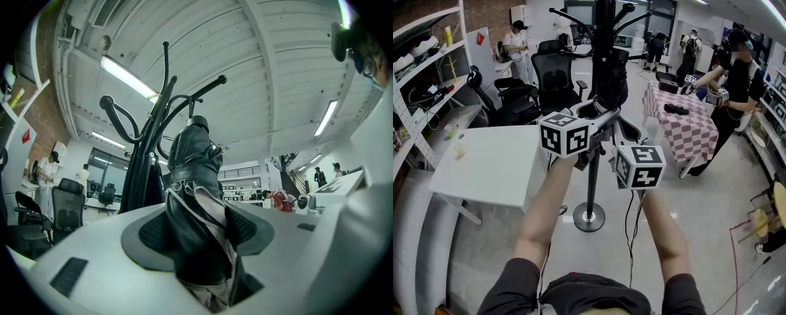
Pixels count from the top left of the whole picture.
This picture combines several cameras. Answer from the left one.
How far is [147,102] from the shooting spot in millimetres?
1630

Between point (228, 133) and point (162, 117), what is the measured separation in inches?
97.98

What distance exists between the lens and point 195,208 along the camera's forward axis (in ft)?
0.28

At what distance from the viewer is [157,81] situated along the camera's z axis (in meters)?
1.26

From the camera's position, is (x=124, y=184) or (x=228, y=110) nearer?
(x=124, y=184)

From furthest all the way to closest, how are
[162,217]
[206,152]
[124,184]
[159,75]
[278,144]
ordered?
[278,144]
[159,75]
[124,184]
[206,152]
[162,217]

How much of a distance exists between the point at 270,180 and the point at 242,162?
77.66 inches

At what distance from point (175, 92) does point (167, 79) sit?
1.54 m

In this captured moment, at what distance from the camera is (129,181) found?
15.8 cm

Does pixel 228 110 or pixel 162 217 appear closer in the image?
pixel 162 217

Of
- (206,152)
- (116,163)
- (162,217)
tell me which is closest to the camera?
(162,217)

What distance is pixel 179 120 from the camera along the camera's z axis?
1.95 meters

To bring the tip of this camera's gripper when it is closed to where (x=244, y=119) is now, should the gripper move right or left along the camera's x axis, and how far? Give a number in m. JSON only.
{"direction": "right", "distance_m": 1.079}

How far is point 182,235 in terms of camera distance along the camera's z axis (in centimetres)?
7.2

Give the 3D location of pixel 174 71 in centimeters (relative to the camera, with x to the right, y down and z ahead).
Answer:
(-35.7, -132.4, 111.5)

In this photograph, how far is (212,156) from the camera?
0.371 feet

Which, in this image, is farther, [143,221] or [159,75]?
[159,75]

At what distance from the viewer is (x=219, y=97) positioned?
154.2 cm

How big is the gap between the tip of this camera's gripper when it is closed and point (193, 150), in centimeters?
6.3

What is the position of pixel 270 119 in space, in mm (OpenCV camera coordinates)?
(1726, -883, 1767)

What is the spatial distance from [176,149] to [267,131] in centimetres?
291.2

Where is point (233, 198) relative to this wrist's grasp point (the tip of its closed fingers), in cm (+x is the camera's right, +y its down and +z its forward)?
(132.0, 149.9, 303.7)

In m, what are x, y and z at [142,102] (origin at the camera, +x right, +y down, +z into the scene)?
(-1.140, -1.123, 1.603)

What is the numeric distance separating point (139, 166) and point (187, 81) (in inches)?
66.21

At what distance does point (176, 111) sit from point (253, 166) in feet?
13.36

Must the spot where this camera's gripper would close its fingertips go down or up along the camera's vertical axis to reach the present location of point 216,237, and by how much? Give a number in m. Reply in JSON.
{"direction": "down", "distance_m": 0.024}

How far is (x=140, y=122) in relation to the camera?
7.073 feet
